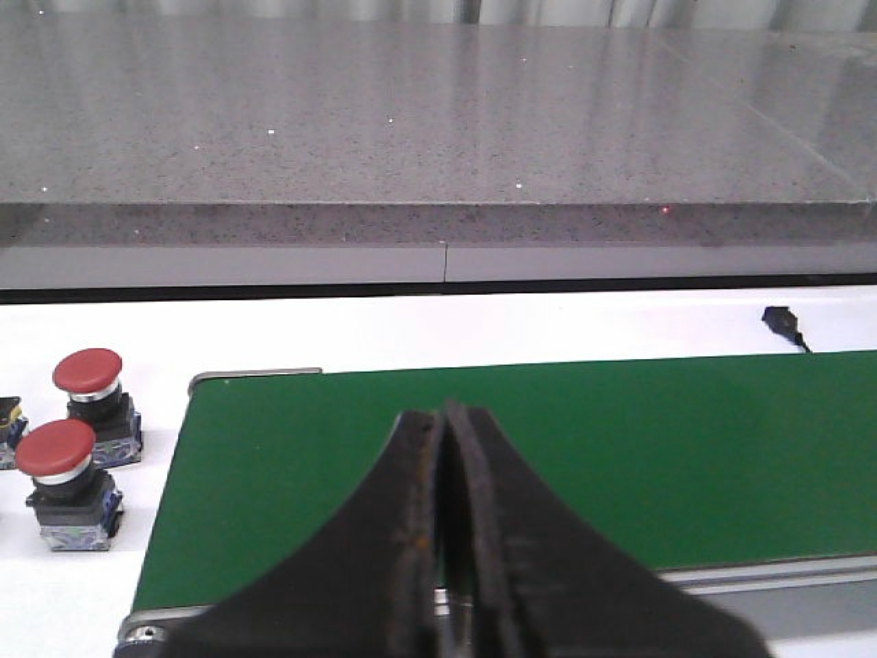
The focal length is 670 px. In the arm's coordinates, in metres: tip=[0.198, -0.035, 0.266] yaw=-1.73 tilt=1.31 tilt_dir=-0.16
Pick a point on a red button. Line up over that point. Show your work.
Red button: pixel (87, 370)
Where the gripper would land: below the image
Gap right in the image ≈ -0.199 m
Gap up in the image ≈ 0.232 m
Image right, in the arm's axes = (cos(yaw), sin(yaw)) = (cos(-1.73), sin(-1.73)) = (-0.159, -0.987)
Image up, in the arm's axes = (-sin(yaw), cos(yaw)) = (0.987, -0.159)
Move = gap right * image right + gap up * image up = -0.199 * (-0.159, -0.987) + 0.232 * (0.987, -0.159) = (0.261, 0.160) m
New position = tip + move = (0.198, -0.035) + (0.261, 0.160) = (0.459, 0.125) m
Length of the move = sqrt(0.261^2 + 0.160^2) = 0.306 m
Lined up before moving (within 0.02 m)? 0.306 >= 0.02, so no
